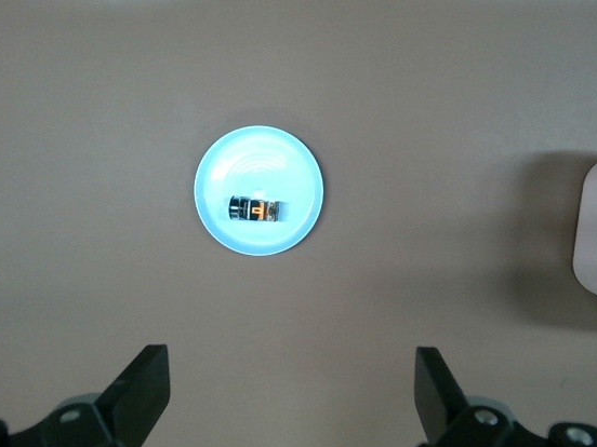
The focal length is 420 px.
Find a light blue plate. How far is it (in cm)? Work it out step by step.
Location: (261, 163)
Endpoints: (259, 126), (259, 255)
Size in the image = 255 - 126 = 129 px
Physical size: about 18.5 cm
Depth = focal length * physical size / size in the image = 420 * 18.5 / 129 = 60.2 cm
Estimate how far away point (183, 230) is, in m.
0.624
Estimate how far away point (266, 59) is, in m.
0.606
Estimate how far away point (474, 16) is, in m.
0.592
